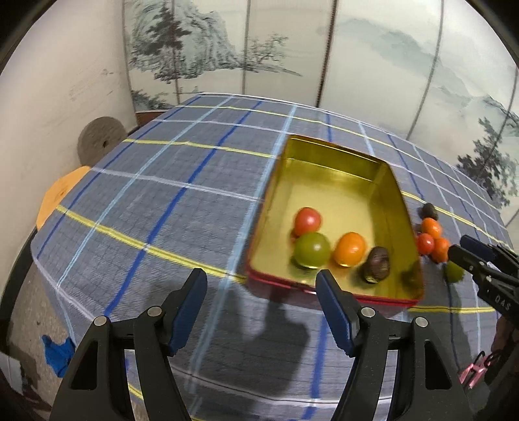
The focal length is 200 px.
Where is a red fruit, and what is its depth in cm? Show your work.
Pixel: (307, 220)
Opposite edges: (294, 221), (321, 221)
Apparent span = 321 - 294 = 27 px
Physical span: about 3.0 cm
Depth = focal length * physical span / apparent span = 200 * 3.0 / 27 = 22.2 cm
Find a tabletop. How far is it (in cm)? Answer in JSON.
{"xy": [195, 194], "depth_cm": 25.9}
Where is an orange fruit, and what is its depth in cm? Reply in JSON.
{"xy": [349, 248], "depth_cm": 18.6}
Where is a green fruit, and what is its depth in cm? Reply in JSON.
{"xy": [312, 249], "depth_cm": 18.1}
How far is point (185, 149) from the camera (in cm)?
33.1
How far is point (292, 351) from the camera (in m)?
0.146
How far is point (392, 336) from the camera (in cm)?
5.8
